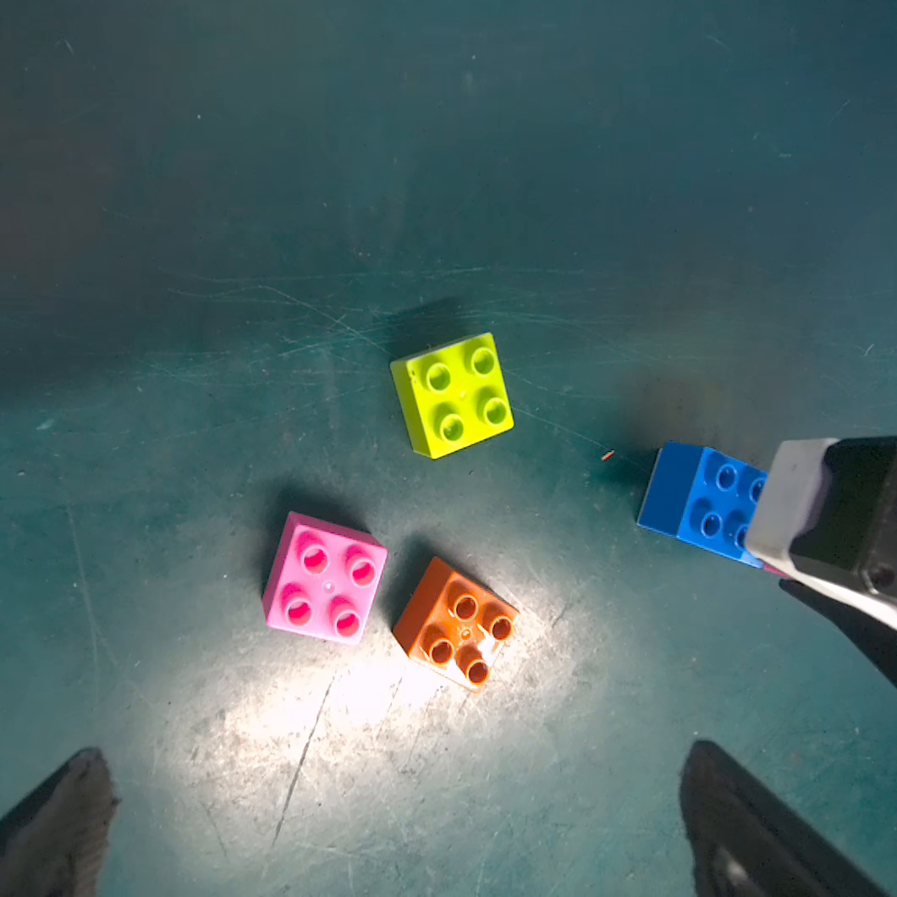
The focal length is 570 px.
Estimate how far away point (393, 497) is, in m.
0.20
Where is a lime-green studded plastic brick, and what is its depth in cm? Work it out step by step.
Position in the image: (448, 383)
Edges: (403, 412), (503, 383)
Size in the image = √((503 − 403)² + (412 − 383)²) = 104 px
Actual size ≈ 3.5 cm
Depth = focal length × actual size / size in the image = 570 × 3.5 / 104 = 19.2 cm
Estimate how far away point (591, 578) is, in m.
0.23
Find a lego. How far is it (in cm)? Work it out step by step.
Position in the image: (330, 560)
Edges: (274, 567), (373, 596)
Size in the image = √((373 − 274)² + (596 − 567)²) = 103 px
Actual size ≈ 3.3 cm
Depth = focal length × actual size / size in the image = 570 × 3.3 / 103 = 18.3 cm
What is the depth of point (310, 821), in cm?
20.5
